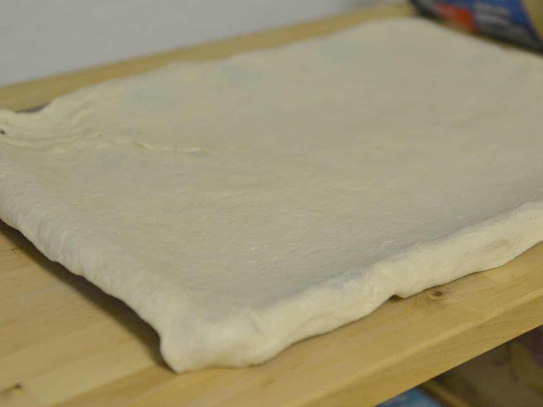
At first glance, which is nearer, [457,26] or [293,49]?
[293,49]

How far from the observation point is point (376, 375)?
517mm

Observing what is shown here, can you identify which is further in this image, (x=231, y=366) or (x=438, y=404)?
(x=438, y=404)

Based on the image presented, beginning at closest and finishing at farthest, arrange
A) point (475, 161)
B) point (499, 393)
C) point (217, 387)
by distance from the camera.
point (217, 387)
point (475, 161)
point (499, 393)

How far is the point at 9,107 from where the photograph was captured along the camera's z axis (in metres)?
0.92

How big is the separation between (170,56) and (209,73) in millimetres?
166

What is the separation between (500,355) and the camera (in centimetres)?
95

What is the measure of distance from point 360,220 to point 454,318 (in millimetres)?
141

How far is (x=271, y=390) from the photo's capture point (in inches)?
19.3

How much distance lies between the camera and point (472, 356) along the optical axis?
0.57 meters

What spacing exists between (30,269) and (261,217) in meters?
0.22

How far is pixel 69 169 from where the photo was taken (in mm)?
725

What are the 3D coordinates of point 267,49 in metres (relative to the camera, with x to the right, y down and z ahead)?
(-0.01, -0.24, 1.06)

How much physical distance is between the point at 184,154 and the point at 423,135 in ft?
0.99

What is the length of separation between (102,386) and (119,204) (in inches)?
8.7

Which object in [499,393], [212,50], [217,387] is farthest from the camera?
[212,50]

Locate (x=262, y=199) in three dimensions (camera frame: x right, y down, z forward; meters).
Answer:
(-0.01, 0.00, 0.70)

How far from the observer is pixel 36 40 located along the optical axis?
3.43 ft

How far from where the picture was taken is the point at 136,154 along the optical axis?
77 cm

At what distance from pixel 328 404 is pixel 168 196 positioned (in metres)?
0.29

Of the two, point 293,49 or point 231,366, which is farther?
point 293,49

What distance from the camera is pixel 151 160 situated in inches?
30.0

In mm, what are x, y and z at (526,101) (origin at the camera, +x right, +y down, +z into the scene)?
(356, -142, 947)
